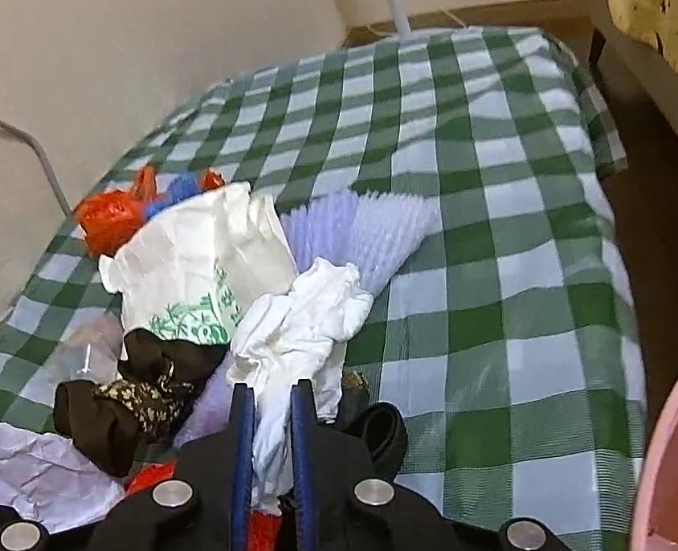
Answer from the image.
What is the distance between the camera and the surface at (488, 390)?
19.9 cm
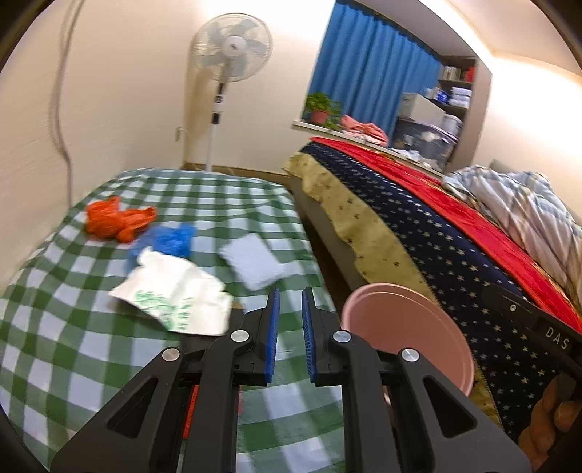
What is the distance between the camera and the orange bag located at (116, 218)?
25.4 cm
